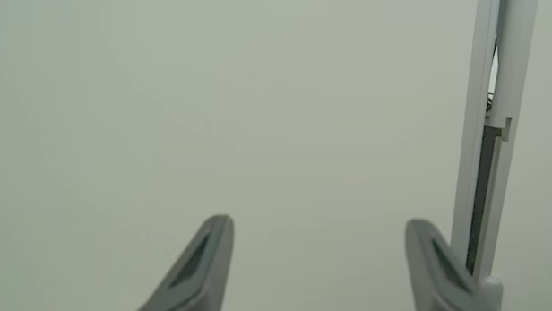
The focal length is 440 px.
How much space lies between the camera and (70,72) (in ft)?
2.094

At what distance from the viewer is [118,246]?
700 mm

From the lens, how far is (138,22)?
61.4 centimetres

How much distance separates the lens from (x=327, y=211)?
65.5cm

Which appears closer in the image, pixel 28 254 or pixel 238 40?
pixel 238 40

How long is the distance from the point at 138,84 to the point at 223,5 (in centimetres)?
15.8

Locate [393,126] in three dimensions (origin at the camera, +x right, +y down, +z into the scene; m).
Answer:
(0.166, -0.041, 0.615)

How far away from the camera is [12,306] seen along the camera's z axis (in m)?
0.747

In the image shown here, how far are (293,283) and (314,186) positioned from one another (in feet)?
0.553

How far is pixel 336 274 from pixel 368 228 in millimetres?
94

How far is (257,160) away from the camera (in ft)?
2.116

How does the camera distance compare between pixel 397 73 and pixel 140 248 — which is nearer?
pixel 397 73

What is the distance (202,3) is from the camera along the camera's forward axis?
599 millimetres

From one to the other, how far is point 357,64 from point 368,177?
0.159 m

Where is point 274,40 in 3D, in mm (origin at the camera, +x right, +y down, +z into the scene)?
(-1, -149, 602)

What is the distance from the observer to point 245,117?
63.1 cm

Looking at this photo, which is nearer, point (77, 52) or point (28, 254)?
point (77, 52)

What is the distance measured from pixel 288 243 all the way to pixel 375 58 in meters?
0.299

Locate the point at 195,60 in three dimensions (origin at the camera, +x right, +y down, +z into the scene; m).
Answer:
(-0.106, -0.125, 0.619)

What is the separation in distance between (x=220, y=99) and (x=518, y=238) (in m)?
0.497

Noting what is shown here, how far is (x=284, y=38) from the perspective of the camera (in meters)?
0.600
